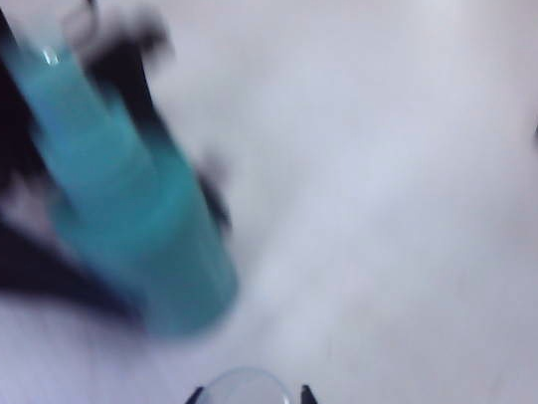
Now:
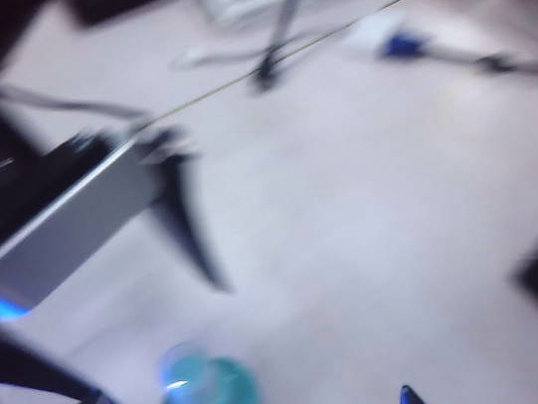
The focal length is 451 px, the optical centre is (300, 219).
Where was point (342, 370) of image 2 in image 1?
[299, 286]
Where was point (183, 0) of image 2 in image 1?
out of view
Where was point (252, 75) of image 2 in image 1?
out of view
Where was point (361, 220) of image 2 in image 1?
[313, 91]
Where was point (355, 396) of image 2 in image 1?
[321, 319]
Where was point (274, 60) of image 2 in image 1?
out of view
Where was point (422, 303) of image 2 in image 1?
[407, 181]
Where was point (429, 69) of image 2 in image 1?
out of view
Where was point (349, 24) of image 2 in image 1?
out of view
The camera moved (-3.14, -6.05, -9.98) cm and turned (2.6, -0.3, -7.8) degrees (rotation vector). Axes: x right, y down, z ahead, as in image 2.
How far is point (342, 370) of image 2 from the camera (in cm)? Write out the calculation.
Match in image 1: (299, 286)
Lens distortion: small
With the camera's turn undone = (299, 286) rotated by (-2.6, 0.3, 7.8) degrees = (291, 306)
Disparity in y = 306 - 370 = -64 px
Pixels from centre = 306 - 219 = 87 px
Depth = (focal length * move down - pixels from centre * move ahead) / disparity = (451 * (-6.05) - 87 * (-9.98)) / (-64) = (-2728.55 - (-868.26)) / (-64) = -1860.29 / (-64) = 29.1 cm
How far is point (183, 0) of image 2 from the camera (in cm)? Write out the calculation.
Match in image 1: out of view, so can't triangulate
Depth by eye ~ 57.7 cm
